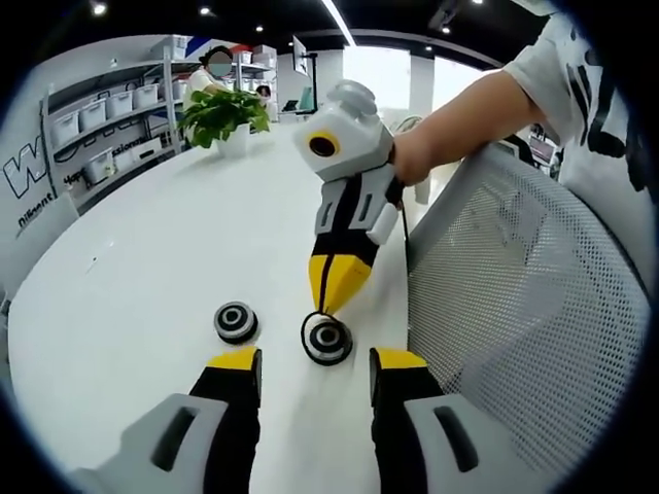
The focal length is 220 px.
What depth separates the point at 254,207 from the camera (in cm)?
40.1

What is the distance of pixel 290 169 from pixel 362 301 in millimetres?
462

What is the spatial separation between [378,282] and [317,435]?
0.597 ft

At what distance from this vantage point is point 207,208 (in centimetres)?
40.6

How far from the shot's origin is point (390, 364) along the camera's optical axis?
0.280 feet

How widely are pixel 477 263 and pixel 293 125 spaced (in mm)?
1662

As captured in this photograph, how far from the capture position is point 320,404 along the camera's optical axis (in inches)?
5.77

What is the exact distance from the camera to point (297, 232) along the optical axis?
13.16 inches

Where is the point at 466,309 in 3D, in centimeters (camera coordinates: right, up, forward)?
(14.5, -6.0, 18.6)

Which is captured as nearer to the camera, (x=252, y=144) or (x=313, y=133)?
(x=313, y=133)

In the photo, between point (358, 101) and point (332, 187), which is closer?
point (358, 101)

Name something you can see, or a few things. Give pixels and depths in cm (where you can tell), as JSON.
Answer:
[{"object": "wheel", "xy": [326, 343], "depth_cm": 17.6}, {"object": "ring", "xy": [305, 327]}]

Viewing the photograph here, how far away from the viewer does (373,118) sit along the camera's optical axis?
0.523 ft

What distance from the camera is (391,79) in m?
3.747

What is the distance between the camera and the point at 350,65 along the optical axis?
3717mm

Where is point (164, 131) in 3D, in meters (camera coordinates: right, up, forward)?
(-2.008, 1.483, 1.844)

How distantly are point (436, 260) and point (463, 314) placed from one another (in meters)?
0.094
